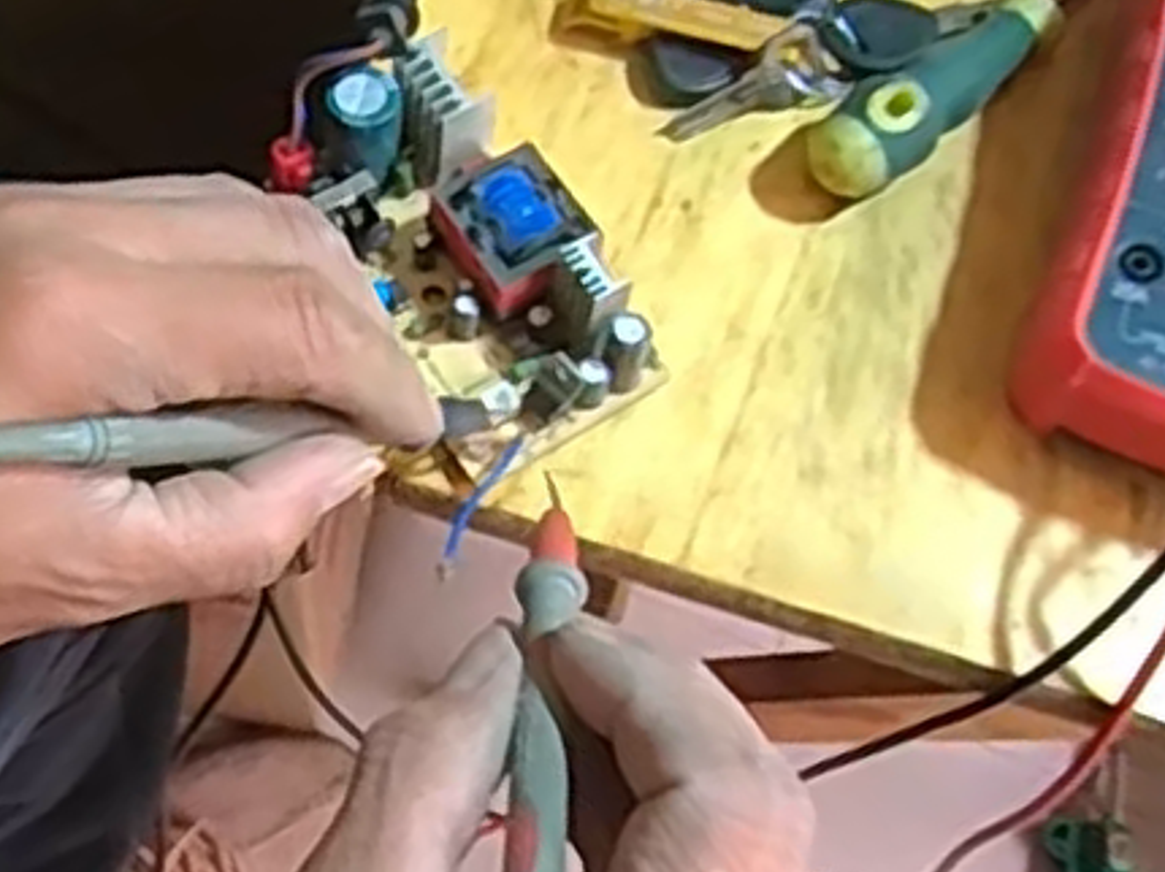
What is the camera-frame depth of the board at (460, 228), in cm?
37.5
